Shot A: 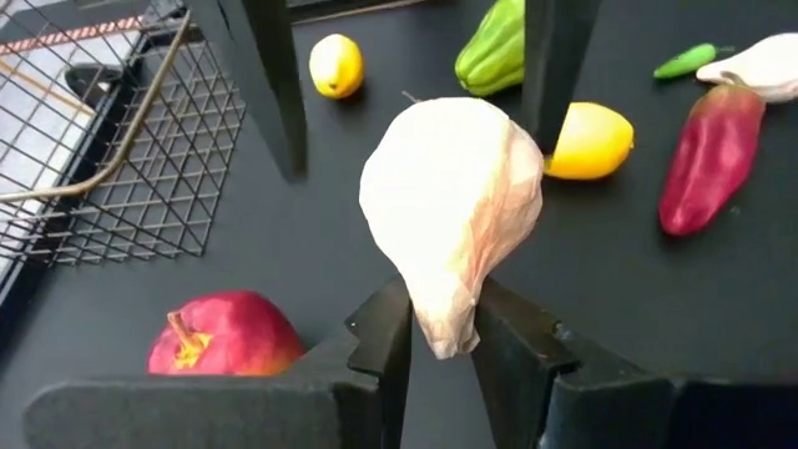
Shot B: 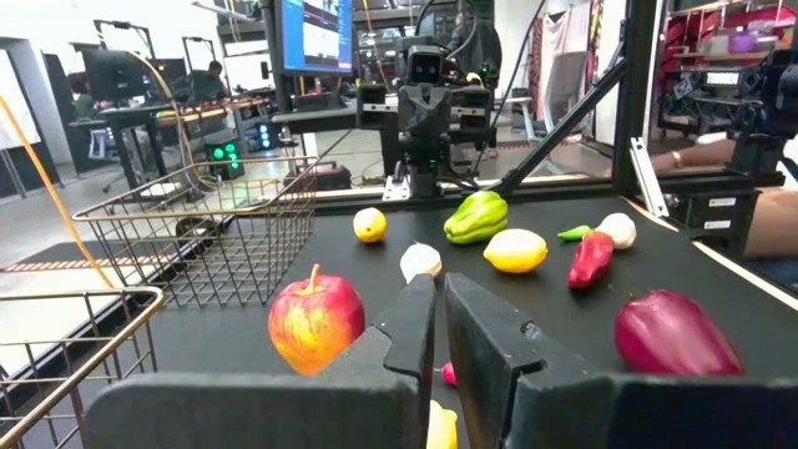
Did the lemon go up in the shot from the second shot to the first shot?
Yes

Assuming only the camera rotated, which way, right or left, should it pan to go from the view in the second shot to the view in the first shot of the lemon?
Right

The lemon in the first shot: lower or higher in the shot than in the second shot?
Higher

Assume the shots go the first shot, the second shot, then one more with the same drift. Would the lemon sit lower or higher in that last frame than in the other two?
Lower

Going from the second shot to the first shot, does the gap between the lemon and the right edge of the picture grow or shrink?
Grow

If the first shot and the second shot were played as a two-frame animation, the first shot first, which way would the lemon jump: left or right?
Right

